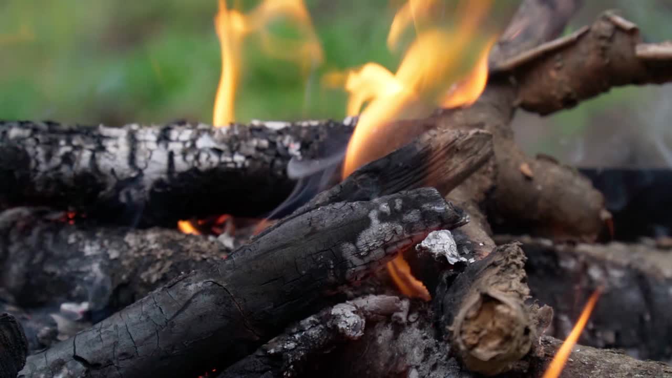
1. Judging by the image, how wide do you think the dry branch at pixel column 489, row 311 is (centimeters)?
6.1
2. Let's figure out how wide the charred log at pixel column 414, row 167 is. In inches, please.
1.5
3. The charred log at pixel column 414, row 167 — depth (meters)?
0.691
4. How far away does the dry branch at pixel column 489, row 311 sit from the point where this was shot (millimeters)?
532
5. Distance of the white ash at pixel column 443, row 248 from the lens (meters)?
0.627
